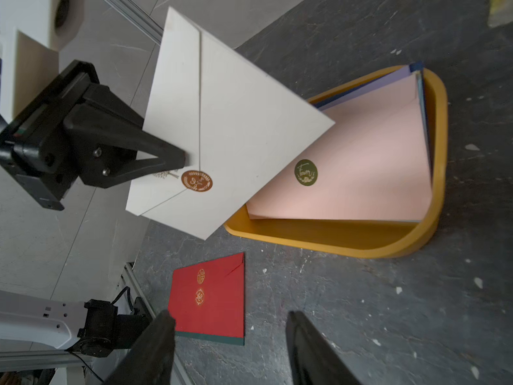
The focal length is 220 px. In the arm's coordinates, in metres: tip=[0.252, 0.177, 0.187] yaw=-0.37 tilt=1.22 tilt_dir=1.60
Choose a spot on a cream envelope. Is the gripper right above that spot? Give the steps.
Cream envelope: at (237, 118)
Where the gripper would land: (376, 336)
Error right in the image ≈ 0.007 m (as if seen from straight overhead; perspective puts the point's pixel left of the landing spot)
Error up in the image ≈ 0.113 m
Image right, in the arm's axes = (cos(yaw), sin(yaw)) = (cos(-0.37), sin(-0.37)) = (0.932, -0.362)
Image up, in the arm's axes = (-sin(yaw), cos(yaw)) = (0.362, 0.932)
Move = error right · image right + error up · image up = 0.007 · (0.932, -0.362) + 0.113 · (0.362, 0.932) = (0.047, 0.103) m
New position = tip + move = (0.252, 0.177) + (0.047, 0.103) = (0.299, 0.280) m
Length of the move = √(0.047² + 0.103²) = 0.113 m
Lined up (within 0.02 m)? 0.113 ≥ 0.02, so no
